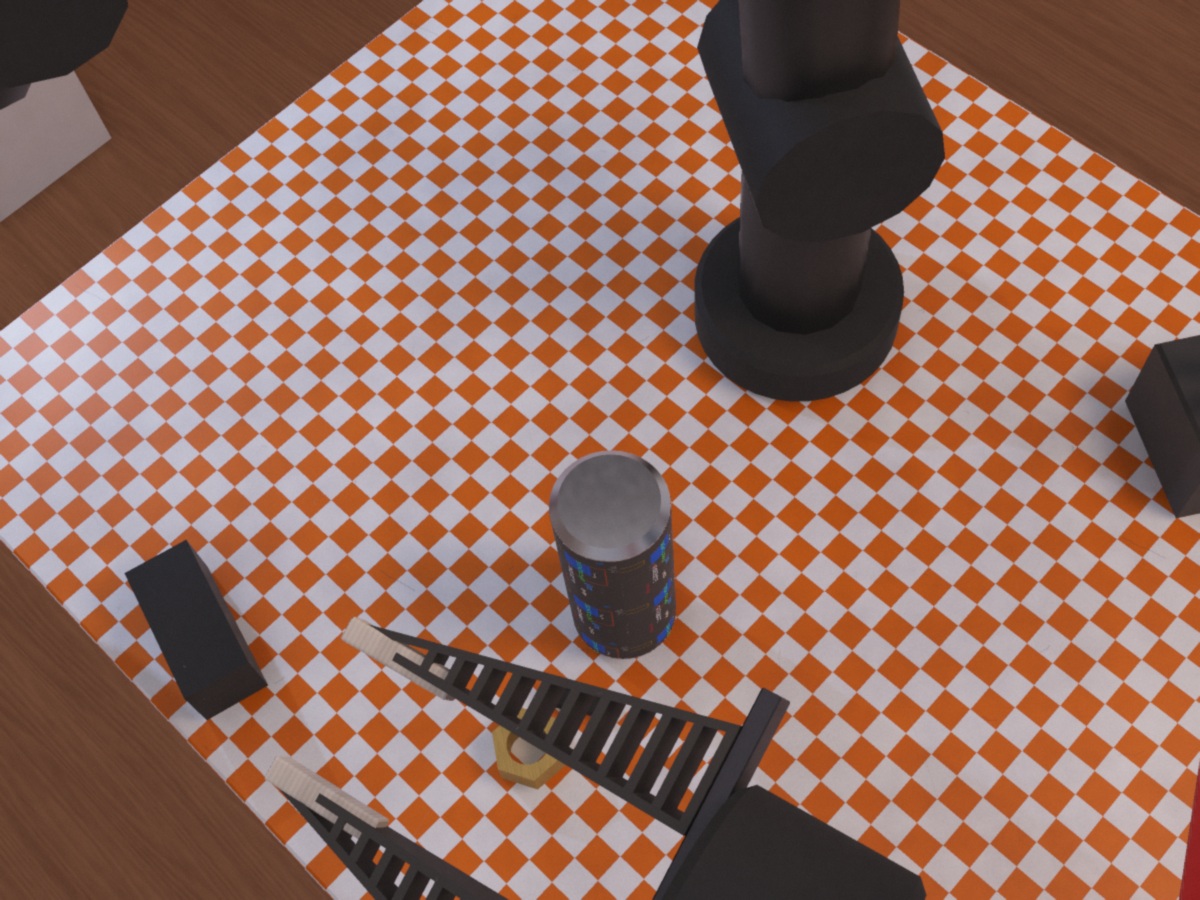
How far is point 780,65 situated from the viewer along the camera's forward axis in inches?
23.33

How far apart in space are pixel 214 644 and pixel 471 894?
0.352 meters

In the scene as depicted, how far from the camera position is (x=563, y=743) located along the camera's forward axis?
0.406 metres

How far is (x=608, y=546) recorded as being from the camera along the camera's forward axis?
24.07 inches

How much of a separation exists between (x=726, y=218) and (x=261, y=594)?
0.343 meters

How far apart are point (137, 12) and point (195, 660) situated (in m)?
1.768

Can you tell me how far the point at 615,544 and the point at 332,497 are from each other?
22.8 cm

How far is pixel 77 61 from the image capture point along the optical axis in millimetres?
494

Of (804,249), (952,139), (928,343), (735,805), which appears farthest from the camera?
(952,139)

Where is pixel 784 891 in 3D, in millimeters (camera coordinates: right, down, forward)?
(45, 107, 350)

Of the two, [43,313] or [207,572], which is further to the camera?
[43,313]

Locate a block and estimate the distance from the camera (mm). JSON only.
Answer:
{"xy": [195, 630], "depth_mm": 712}

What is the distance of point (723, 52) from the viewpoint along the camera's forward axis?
645 millimetres

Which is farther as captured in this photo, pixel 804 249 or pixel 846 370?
pixel 846 370

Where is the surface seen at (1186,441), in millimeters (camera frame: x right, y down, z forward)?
(290, -4, 711)

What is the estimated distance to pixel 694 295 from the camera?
0.796 metres

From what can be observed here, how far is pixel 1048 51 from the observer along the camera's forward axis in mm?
2057

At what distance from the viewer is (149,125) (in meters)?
2.102
